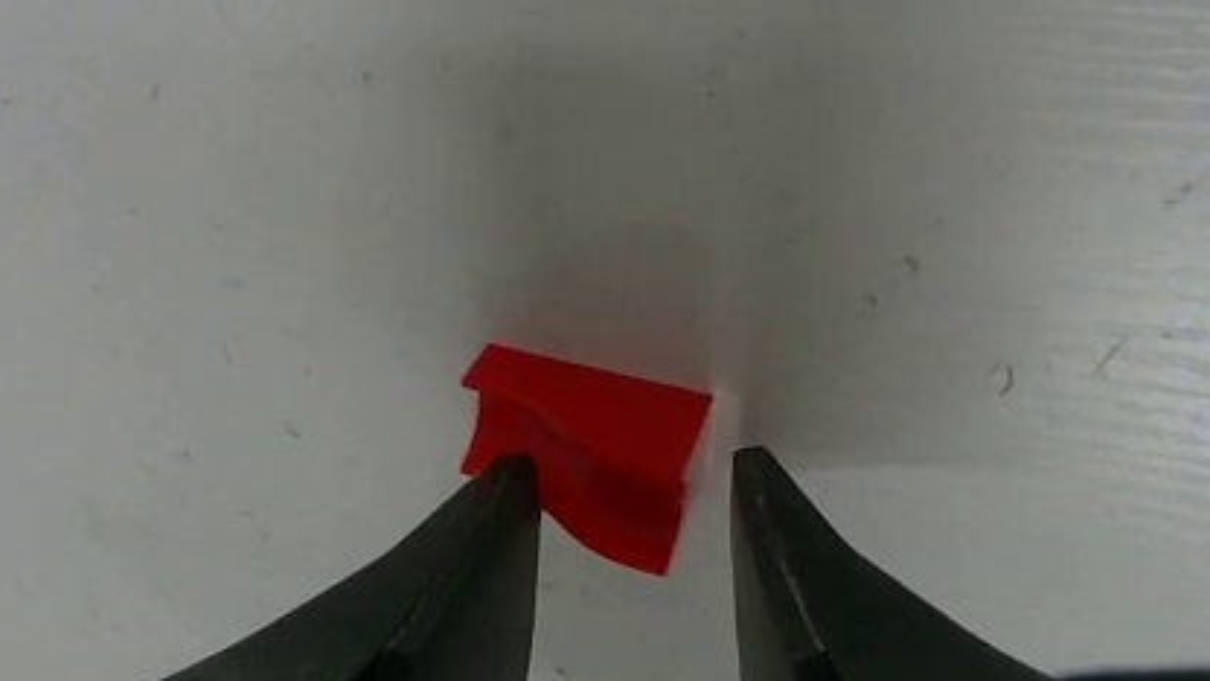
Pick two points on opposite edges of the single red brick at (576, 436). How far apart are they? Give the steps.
Actual size ≈ 2.1 cm
Opposite edges: (555, 523), (594, 368)
Size in the image = √((594 - 555)² + (523 - 368)²) = 160 px
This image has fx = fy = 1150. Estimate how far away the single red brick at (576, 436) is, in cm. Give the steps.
Distance = focal length · actual size / size in the image = 1150 · 2.1 / 160 = 15.1 cm
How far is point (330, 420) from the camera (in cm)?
17.0
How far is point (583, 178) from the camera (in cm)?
14.1
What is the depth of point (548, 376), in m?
0.152
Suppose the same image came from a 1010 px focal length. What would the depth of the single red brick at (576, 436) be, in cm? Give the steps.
Distance = focal length · actual size / size in the image = 1010 · 2.1 / 160 = 13.3 cm
